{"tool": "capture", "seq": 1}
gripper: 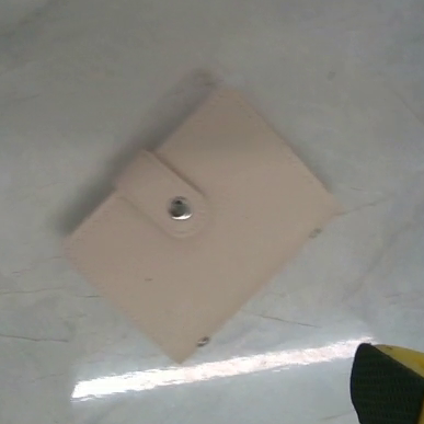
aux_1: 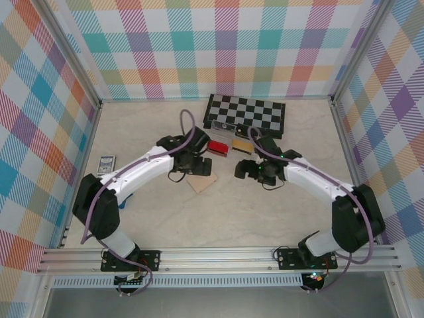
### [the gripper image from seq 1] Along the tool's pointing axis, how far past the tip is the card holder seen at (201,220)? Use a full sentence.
Along the tool axis, the card holder seen at (201,220) sits beyond the tool tip by 9.8 cm.

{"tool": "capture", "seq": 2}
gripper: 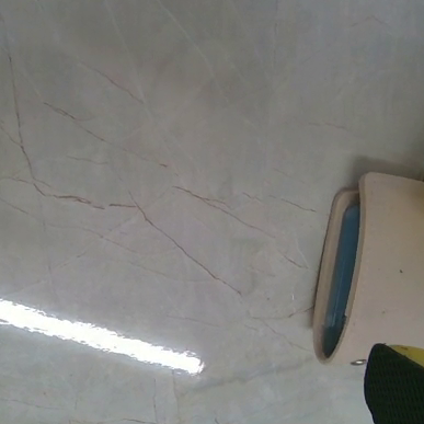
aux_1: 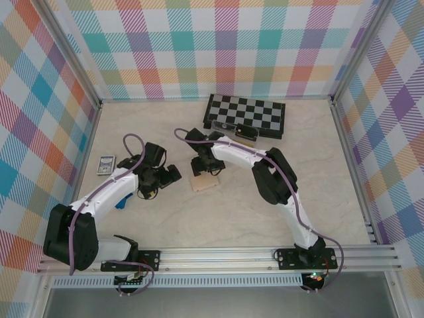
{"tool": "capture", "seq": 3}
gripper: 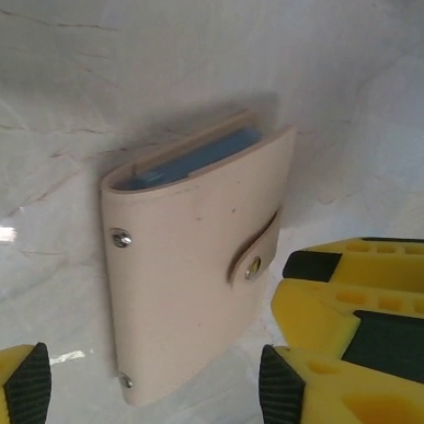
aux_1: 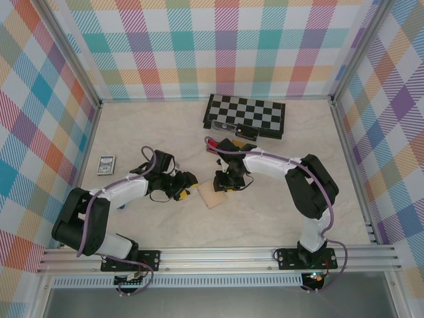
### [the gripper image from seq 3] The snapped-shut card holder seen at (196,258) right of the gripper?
Yes

